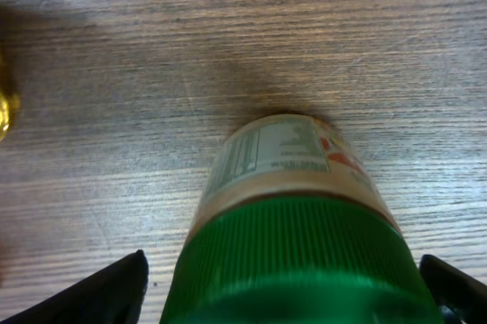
Please estimate the fingertips' distance from the green-lidded jar at (x=296, y=256). Report lengths in m. Answer: 0.041 m
